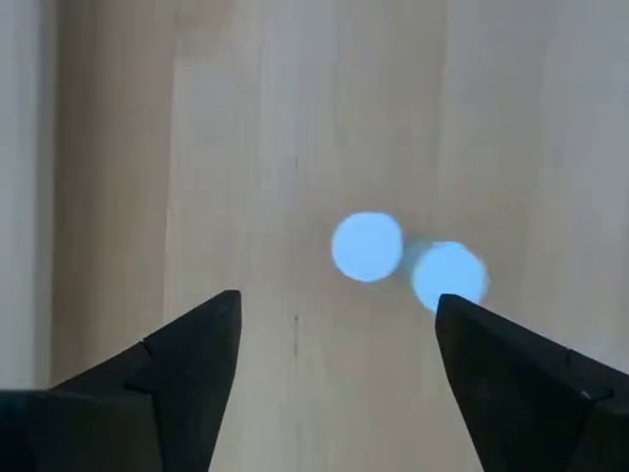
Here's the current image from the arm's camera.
Query: How far should the jaws open to grab the white cap at (x=367, y=241)? Tell me briefly.
Result: Side to side, the width of the white cap at (x=367, y=241) is about 1.0 inches.
Query: How far into the scene is the white cap at (x=367, y=241), counting from the camera? Tell me briefly.
Result: From the lens, the white cap at (x=367, y=241) is about 6.3 inches away.
